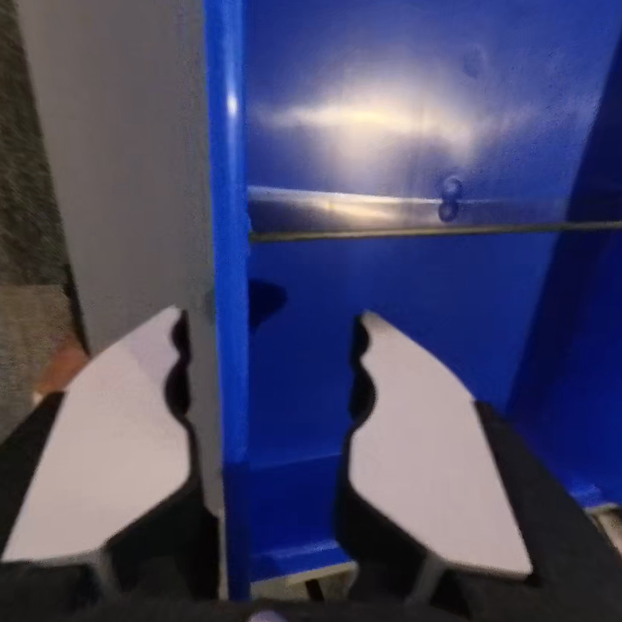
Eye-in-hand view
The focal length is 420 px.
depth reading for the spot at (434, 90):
0.167 m
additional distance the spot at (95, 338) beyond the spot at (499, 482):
0.087 m
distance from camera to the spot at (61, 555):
0.055 m
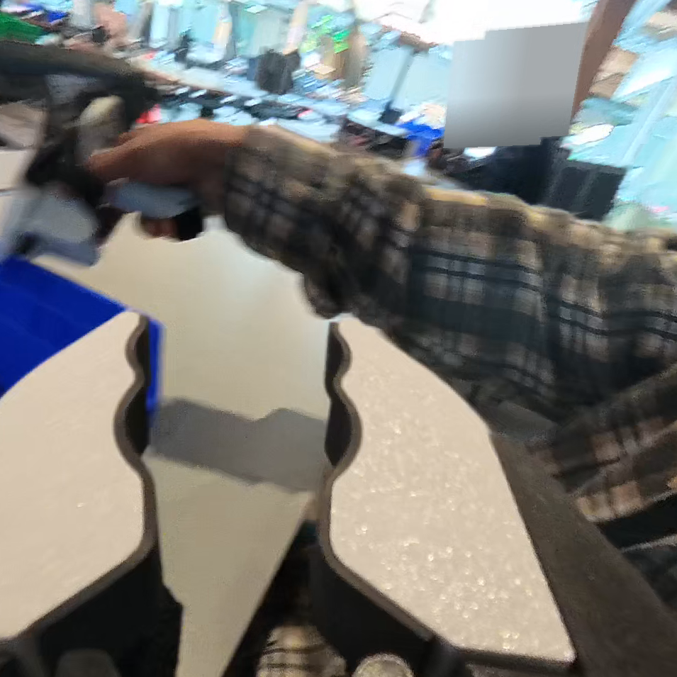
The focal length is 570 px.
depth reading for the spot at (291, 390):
0.577 m
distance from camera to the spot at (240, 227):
0.423 m
